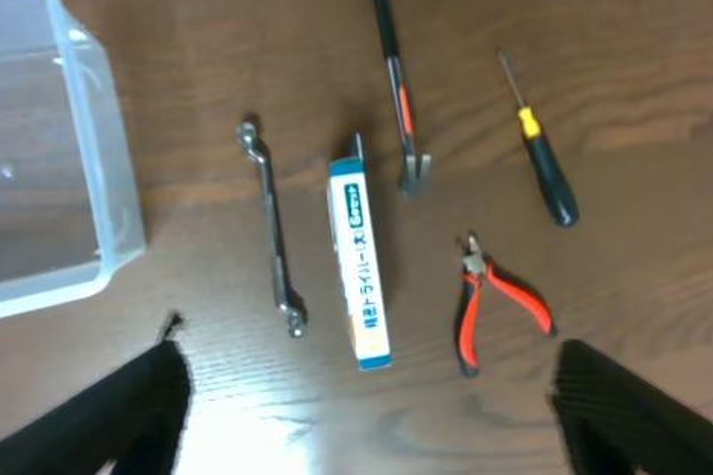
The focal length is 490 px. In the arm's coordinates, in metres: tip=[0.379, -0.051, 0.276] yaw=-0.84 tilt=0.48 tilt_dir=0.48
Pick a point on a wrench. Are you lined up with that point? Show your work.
Wrench: at (271, 226)
Going straight down, the gripper lands at: (321, 258)
Offset right in the image ≈ -0.038 m
Offset up in the image ≈ 0.026 m
Image right, in the arm's axes = (cos(yaw), sin(yaw)) = (cos(-0.84), sin(-0.84)) = (0.667, -0.745)
Image up, in the arm's axes = (-sin(yaw), cos(yaw)) = (0.745, 0.667)
Move = offset right × image right + offset up × image up = -0.038 × (0.667, -0.745) + 0.026 × (0.745, 0.667) = (-0.006, 0.046) m
Goal = tip + move = (0.379, -0.051) + (-0.006, 0.046) = (0.373, -0.005) m
Distance to move = √((-0.006)² + 0.046²) = 0.046 m
Lined up (within 0.02 m)? 0.046 ≥ 0.02, so no
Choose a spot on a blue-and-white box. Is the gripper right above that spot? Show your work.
Blue-and-white box: at (358, 257)
Going straight down, the gripper lands at: (321, 258)
Offset right in the image ≈ 0.020 m
Offset up in the image ≈ 0.007 m
Image right, in the arm's axes = (cos(yaw), sin(yaw)) = (cos(-0.84), sin(-0.84)) = (0.667, -0.745)
Image up, in the arm's axes = (-sin(yaw), cos(yaw)) = (0.745, 0.667)
Move = offset right × image right + offset up × image up = 0.020 × (0.667, -0.745) + 0.007 × (0.745, 0.667) = (0.019, -0.010) m
Goal = tip + move = (0.379, -0.051) + (0.019, -0.010) = (0.398, -0.061) m
Distance to move = √(0.019² + (-0.010)²) = 0.021 m
Lined up (within 0.02 m)? 0.021 ≥ 0.02, so no
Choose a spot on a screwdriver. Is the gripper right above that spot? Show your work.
Screwdriver: at (539, 158)
Going straight down, the gripper lands at: (321, 258)
Offset right in the image ≈ 0.170 m
Offset up in the image ≈ 0.081 m
Image right, in the arm's axes = (cos(yaw), sin(yaw)) = (cos(-0.84), sin(-0.84)) = (0.667, -0.745)
Image up, in the arm's axes = (-sin(yaw), cos(yaw)) = (0.745, 0.667)
Move = offset right × image right + offset up × image up = 0.170 × (0.667, -0.745) + 0.081 × (0.745, 0.667) = (0.174, -0.073) m
Goal = tip + move = (0.379, -0.051) + (0.174, -0.073) = (0.553, -0.124) m
Distance to move = √(0.174² + (-0.073)²) = 0.189 m
Lined up (within 0.02 m)? 0.189 ≥ 0.02, so no
